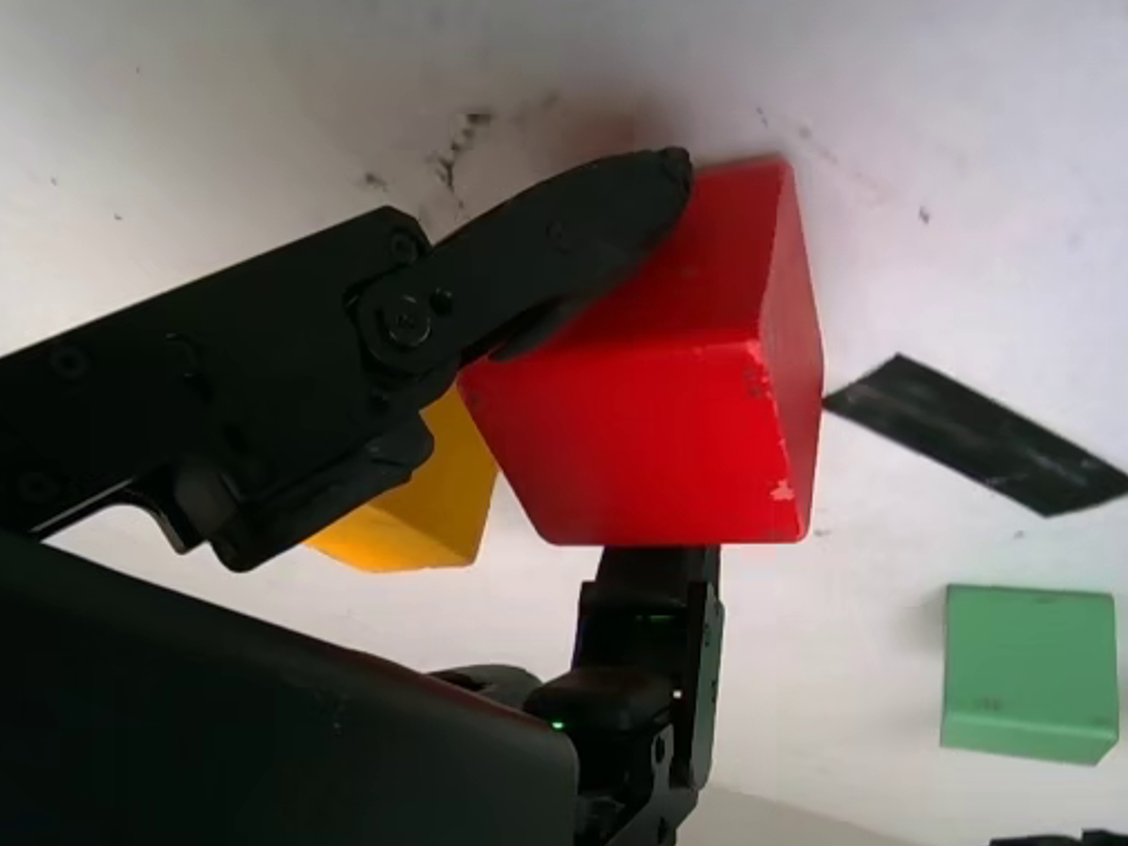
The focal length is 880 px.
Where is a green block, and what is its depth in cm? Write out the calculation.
Location: (1030, 685)
Opposite edges: (1027, 756), (1037, 593)
Size in the image = √((1037 − 1027)² + (756 − 593)²) = 163 px
Real size ≈ 5.4 cm
Distance = focal length × real size / size in the image = 880 × 5.4 / 163 = 29.2 cm
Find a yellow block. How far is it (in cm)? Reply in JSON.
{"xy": [424, 524], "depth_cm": 21.5}
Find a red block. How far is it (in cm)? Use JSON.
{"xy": [726, 350], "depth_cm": 11.0}
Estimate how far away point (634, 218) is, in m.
0.111
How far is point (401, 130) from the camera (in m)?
0.165
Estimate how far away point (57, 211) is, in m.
0.217
